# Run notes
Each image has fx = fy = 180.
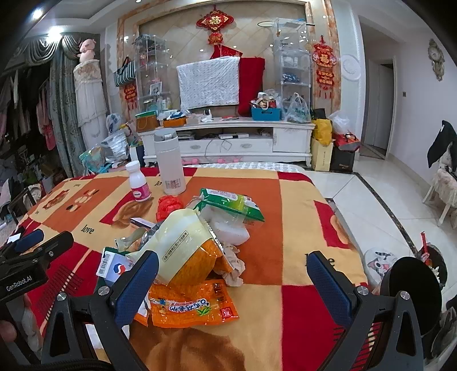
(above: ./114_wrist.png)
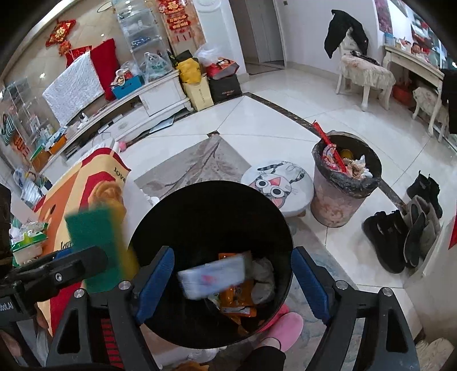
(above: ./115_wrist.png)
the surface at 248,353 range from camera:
429 millimeters
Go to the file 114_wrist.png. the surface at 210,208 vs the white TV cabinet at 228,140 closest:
The surface at 210,208
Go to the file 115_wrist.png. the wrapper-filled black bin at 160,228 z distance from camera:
241 millimeters
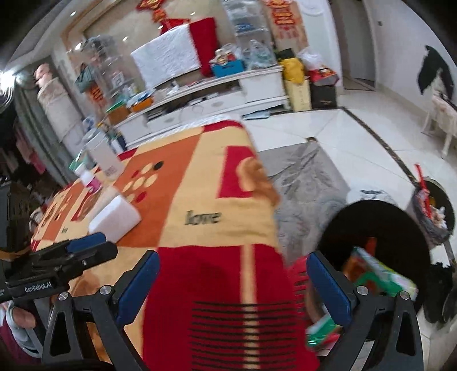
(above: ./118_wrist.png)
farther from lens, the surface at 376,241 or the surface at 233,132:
The surface at 233,132
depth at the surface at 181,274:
202 millimeters
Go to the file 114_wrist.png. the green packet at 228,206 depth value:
239 millimeters
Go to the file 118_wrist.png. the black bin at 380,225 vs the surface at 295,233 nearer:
The black bin at 380,225
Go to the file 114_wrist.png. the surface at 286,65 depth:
1335 millimeters
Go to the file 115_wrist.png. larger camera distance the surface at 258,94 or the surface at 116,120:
The surface at 258,94
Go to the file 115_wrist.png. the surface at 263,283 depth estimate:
279 millimeters
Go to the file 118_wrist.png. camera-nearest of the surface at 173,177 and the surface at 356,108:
The surface at 173,177
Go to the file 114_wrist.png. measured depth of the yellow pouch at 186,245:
174 millimeters
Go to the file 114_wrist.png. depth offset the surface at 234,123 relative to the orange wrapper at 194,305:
1433 millimeters
